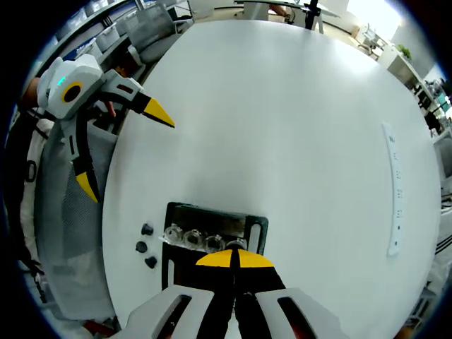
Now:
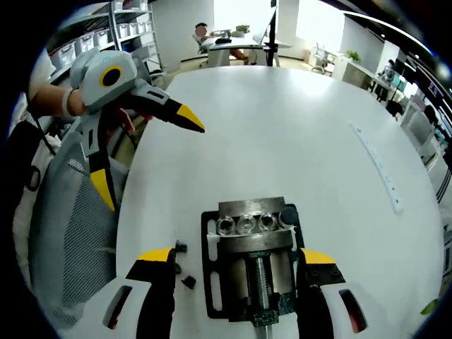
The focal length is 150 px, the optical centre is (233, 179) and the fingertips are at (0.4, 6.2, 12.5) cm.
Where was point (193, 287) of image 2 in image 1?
[154, 267]
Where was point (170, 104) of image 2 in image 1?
[139, 99]
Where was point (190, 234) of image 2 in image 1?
[156, 221]
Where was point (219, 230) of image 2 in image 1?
[170, 237]
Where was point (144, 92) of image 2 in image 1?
[114, 86]
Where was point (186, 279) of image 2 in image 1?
[149, 258]
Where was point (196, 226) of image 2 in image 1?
[162, 215]
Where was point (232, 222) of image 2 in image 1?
[180, 232]
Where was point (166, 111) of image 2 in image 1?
[136, 106]
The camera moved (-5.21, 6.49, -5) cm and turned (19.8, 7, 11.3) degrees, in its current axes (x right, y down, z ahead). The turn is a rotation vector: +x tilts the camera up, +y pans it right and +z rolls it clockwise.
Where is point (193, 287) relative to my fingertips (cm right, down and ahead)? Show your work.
Same point in image 1: (154, 267)
Lens distortion: too large to triangulate
Depth by eye ≈ 15.4 cm
Right of the camera ≈ -5.1 cm
Down from the camera ≈ 14.1 cm
From the fingertips = (right, down, depth) - fingertips = (-5.1, 14.1, 15.4) - (0.4, 6.2, 12.5) = (-5.5, 7.9, 2.9) cm
Is that point where the fingertips would close? no
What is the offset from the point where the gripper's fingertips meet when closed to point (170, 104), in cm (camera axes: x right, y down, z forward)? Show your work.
Same point in image 1: (139, 99)
Lens distortion: too large to triangulate
Depth by eye ≈ 17.3 cm
Right of the camera ≈ -8.5 cm
Down from the camera ≈ -10.2 cm
From the fingertips = (right, down, depth) - fingertips = (-8.5, -10.2, 17.3) - (0.4, 6.2, 12.5) = (-8.9, -16.4, 4.8) cm
Is that point where the fingertips would close? no
